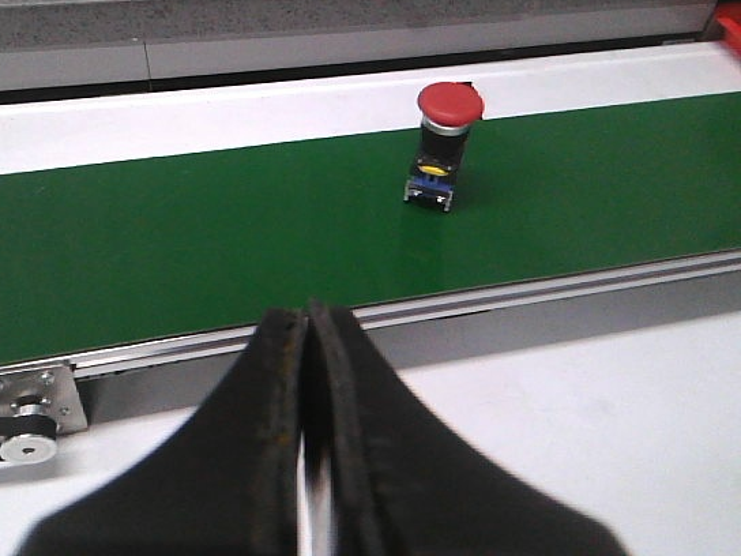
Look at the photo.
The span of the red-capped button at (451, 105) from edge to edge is 3.5 cm.
